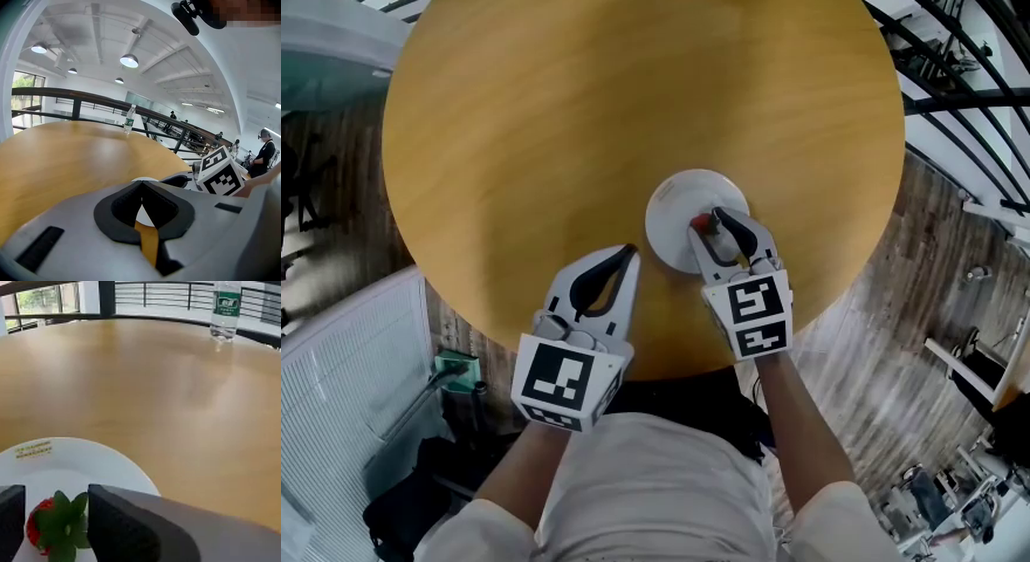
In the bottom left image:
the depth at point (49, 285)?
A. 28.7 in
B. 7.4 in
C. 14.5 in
A

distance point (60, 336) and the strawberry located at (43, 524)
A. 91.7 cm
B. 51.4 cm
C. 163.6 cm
B

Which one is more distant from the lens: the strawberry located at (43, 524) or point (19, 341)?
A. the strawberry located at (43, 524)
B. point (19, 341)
B

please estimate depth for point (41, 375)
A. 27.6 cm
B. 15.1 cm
A

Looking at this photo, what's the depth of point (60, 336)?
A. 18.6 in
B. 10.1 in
A

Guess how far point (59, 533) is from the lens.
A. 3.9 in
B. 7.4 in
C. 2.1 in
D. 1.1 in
A

